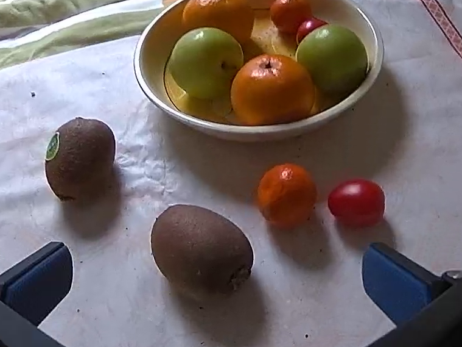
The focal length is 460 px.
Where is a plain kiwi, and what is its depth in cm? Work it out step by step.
Pixel: (201, 252)
Opposite edges: (151, 249), (252, 249)
Size in pixels = 252 - 151 = 101 px
Real size ≈ 5.7 cm
Depth = focal length * real size / size in pixels = 460 * 5.7 / 101 = 26.0 cm
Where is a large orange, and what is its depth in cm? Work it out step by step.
Pixel: (273, 89)
Opposite edges: (230, 92), (314, 85)
Size in pixels = sqrt((314 - 230)^2 + (92 - 85)^2) = 84 px
Real size ≈ 5.7 cm
Depth = focal length * real size / size in pixels = 460 * 5.7 / 84 = 31.2 cm
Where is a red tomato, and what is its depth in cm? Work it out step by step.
Pixel: (357, 202)
Opposite edges: (356, 179), (356, 227)
Size in pixels = 227 - 179 = 48 px
Real size ≈ 2.9 cm
Depth = focal length * real size / size in pixels = 460 * 2.9 / 48 = 27.8 cm
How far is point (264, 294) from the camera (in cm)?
25.2
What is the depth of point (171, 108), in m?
0.317
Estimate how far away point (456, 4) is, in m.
0.393
